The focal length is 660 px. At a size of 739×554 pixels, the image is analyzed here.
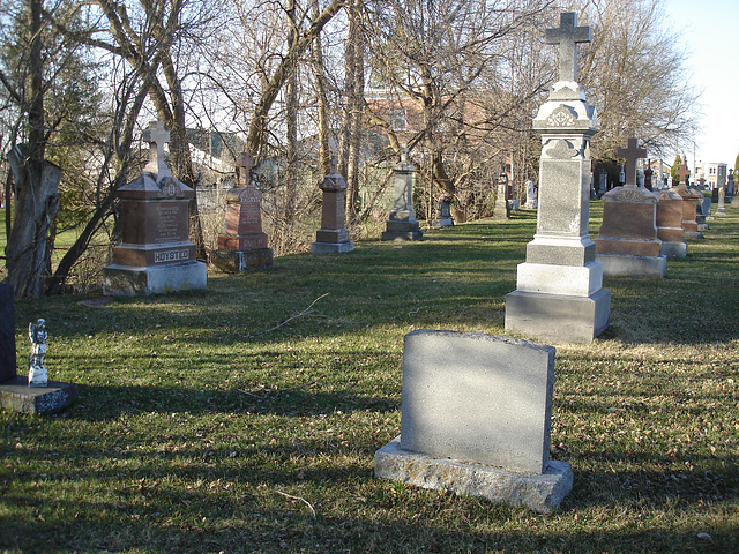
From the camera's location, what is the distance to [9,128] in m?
10.8

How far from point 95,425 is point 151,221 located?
6.10m

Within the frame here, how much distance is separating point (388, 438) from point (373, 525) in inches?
47.9

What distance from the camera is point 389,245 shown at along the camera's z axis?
18.3 m

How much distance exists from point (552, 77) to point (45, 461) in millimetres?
28192

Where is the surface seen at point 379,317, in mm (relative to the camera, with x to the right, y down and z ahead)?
(131, 546, 8812)

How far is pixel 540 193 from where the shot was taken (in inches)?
324

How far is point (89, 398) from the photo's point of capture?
17.4 ft

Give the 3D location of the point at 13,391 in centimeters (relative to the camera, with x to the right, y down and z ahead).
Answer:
(-259, 84, 482)

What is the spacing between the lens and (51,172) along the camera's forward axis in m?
11.1

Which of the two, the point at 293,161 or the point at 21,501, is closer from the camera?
the point at 21,501

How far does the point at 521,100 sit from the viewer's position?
25.0 metres

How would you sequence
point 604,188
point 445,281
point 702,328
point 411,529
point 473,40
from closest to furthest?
point 411,529 < point 702,328 < point 445,281 < point 473,40 < point 604,188

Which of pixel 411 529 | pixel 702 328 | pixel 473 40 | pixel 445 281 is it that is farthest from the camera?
pixel 473 40

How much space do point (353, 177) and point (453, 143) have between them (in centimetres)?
634

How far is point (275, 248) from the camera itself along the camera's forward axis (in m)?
17.7

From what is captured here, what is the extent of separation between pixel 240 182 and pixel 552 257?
803cm

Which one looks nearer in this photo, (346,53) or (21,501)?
(21,501)

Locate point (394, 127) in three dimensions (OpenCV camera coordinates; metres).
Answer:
(0.97, -5.83, 25.81)

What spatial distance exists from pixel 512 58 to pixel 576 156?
18.4 metres

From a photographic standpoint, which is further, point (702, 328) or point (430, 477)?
point (702, 328)

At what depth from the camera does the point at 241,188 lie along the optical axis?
13.8 metres

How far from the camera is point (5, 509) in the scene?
3383 millimetres
